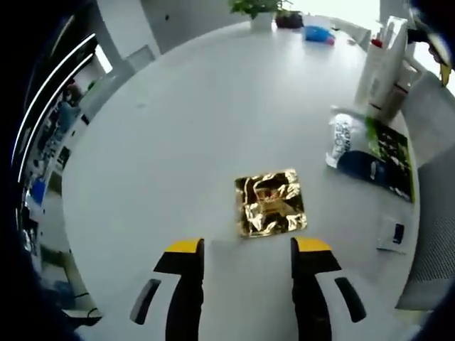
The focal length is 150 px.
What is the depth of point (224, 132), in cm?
19.0
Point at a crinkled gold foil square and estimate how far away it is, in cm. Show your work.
Location: (271, 209)
Endpoints: (237, 209), (301, 198)
Size in the image = sqrt((301 - 237)**2 + (209 - 198)**2) = 65 px
Physical size ~ 6.3 cm
Distance = focal length * physical size / size in the image = 150 * 6.3 / 65 = 14.5 cm
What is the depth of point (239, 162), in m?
0.166
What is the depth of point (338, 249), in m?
0.107
